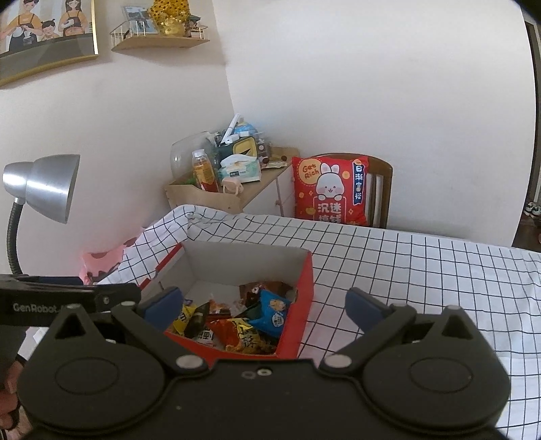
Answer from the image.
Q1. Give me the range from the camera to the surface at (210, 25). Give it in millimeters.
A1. 958 mm from the camera.

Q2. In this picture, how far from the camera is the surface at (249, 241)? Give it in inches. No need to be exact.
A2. Roughly 26 in.

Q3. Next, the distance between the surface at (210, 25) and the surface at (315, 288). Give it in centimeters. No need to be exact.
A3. I get 133 cm.

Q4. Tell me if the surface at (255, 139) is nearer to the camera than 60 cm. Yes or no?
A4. No

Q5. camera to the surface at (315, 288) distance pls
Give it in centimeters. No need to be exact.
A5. Depth: 48 cm.

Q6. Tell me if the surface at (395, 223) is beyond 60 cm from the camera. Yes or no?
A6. Yes

